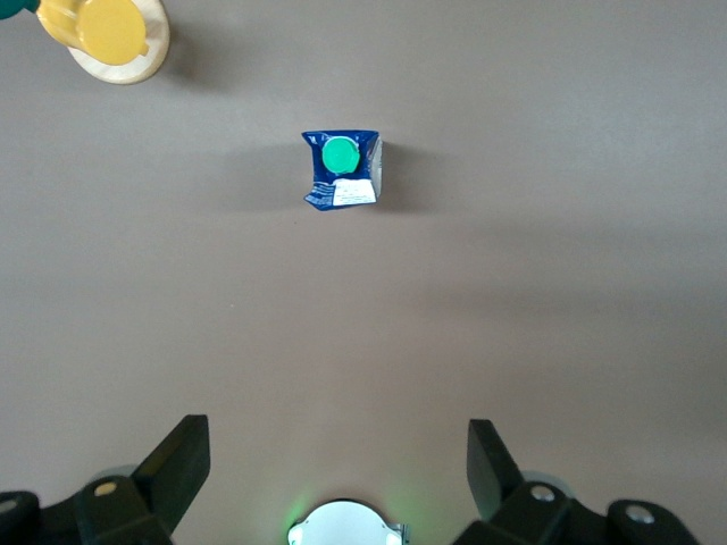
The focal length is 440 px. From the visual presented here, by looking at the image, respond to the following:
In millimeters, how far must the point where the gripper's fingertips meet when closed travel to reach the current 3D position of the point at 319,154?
293

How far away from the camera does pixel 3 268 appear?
63.1cm

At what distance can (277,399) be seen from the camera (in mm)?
674

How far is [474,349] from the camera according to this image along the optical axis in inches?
25.41

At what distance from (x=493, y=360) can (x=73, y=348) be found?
2.072 feet

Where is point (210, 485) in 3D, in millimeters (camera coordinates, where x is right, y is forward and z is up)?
(-257, 717, -342)

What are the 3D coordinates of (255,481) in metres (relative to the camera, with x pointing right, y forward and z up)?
(-0.183, 0.714, -0.334)

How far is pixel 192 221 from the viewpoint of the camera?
1.993 ft

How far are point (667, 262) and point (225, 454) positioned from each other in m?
0.718

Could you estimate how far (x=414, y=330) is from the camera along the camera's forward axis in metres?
0.640

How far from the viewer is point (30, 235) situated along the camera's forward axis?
24.34 inches

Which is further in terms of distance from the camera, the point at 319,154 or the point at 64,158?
the point at 64,158

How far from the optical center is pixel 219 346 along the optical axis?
2.146ft

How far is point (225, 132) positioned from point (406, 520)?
663 mm

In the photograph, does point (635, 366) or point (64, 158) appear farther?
point (635, 366)

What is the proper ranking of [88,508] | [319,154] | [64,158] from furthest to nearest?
[64,158], [319,154], [88,508]

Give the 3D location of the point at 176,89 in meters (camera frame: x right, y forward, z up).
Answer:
(-0.246, 0.565, 0.244)

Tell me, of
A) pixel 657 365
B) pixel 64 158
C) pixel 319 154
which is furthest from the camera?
pixel 657 365

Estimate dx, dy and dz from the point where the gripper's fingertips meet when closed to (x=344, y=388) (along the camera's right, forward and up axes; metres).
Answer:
(-0.023, 0.503, -0.107)

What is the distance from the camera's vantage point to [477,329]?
0.637 metres

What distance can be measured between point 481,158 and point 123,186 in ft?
1.590

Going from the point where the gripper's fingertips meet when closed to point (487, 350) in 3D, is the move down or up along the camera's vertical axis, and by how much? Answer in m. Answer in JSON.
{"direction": "down", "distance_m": 0.045}

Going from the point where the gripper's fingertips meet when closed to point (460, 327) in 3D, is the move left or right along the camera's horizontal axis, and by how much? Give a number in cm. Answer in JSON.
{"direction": "right", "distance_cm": 14.6}

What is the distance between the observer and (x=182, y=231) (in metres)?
0.611

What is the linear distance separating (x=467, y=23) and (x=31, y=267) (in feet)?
2.243

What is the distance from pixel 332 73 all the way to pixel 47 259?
0.481 m
